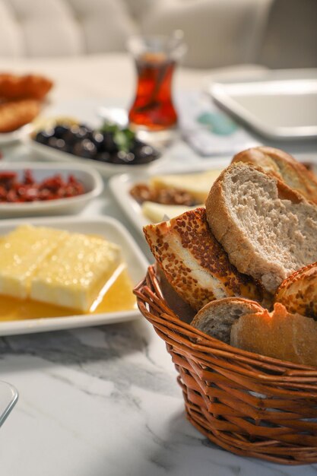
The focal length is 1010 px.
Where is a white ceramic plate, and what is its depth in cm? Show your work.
Position in the image: (90, 162)
Endpoints: (32, 150), (153, 168)
Size in the image = √((153 − 32)² + (168 − 150)²) = 122 px
True size ≈ 13.4 cm
Distance = focal length × true size / size in the image = 1010 × 13.4 / 122 = 110.9 cm
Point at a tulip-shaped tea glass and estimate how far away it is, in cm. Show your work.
Position in the image: (154, 80)
Endpoints: (150, 131), (158, 36)
Size in the image = √((158 − 150)² + (131 − 36)²) = 95 px
True size ≈ 11.4 cm
Distance = focal length × true size / size in the image = 1010 × 11.4 / 95 = 121.2 cm
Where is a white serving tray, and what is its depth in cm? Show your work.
Position in the image: (133, 179)
Endpoints: (118, 203), (229, 159)
Size in the image = √((229 − 118)² + (203 − 159)²) = 119 px
True size ≈ 12.0 cm
Distance = focal length × true size / size in the image = 1010 × 12.0 / 119 = 101.8 cm
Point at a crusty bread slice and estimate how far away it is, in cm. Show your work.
Position in the image: (197, 261)
Endpoints: (156, 224), (259, 299)
Size in the image = √((259 − 156)² + (299 − 224)²) = 127 px
True size ≈ 8.8 cm
Distance = focal length × true size / size in the image = 1010 × 8.8 / 127 = 70.0 cm
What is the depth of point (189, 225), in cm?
69.6
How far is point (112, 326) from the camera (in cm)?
81.2
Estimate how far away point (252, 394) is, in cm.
65.3
